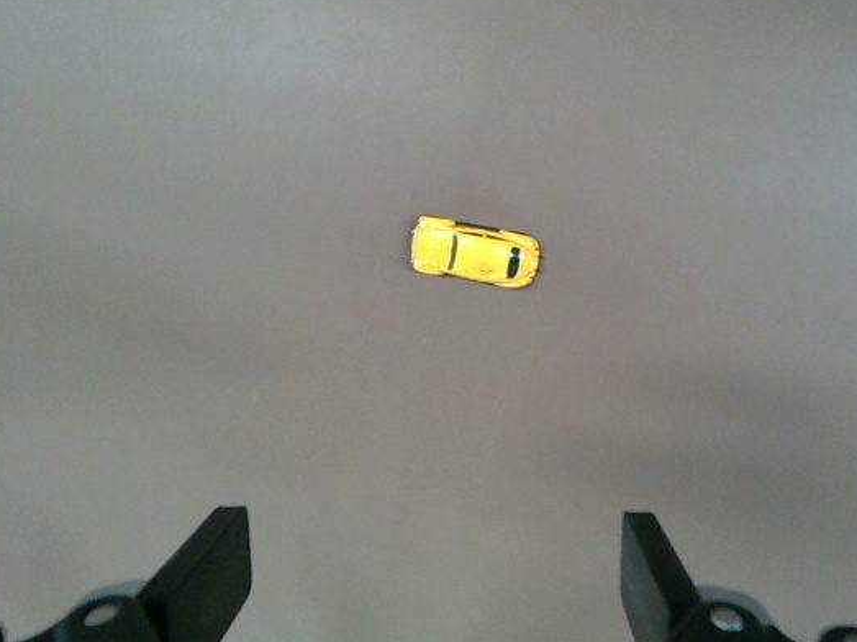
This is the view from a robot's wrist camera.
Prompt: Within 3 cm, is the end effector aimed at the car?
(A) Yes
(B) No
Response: B

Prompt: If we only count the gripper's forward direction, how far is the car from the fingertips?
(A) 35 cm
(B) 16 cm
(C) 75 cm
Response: A

